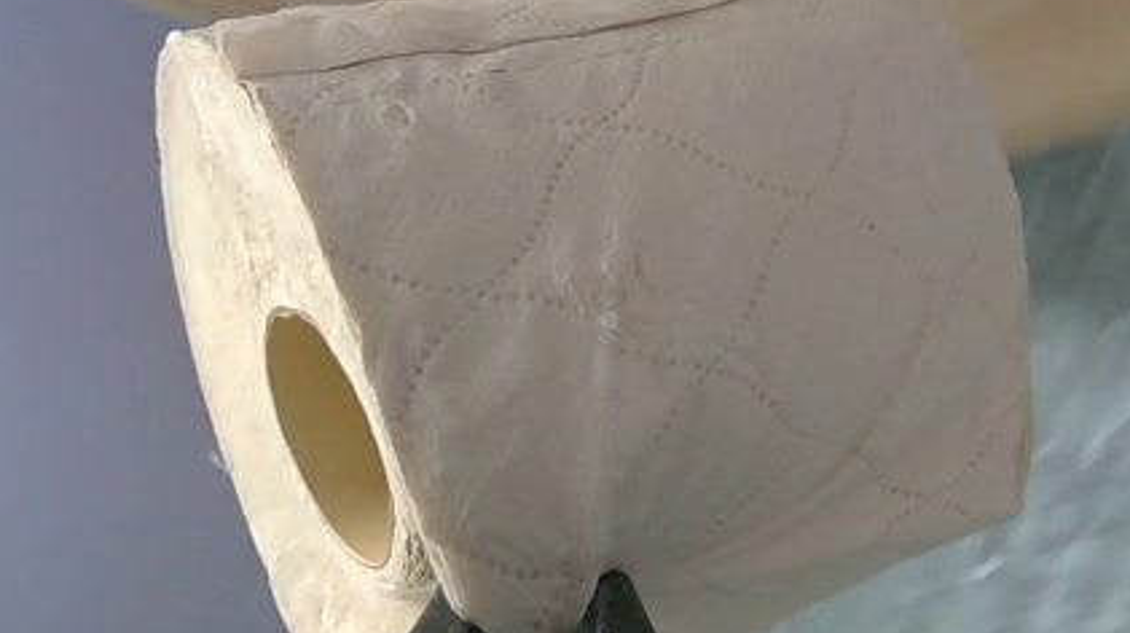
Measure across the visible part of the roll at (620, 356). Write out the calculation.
True size ≈ 14.2 cm
Edges: (214, 429), (1023, 285)
Size in the image = √((1023 − 214)² + (429 − 285)²) = 822 px
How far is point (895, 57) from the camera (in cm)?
15.2
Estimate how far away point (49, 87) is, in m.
0.773
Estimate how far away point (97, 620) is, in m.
0.770
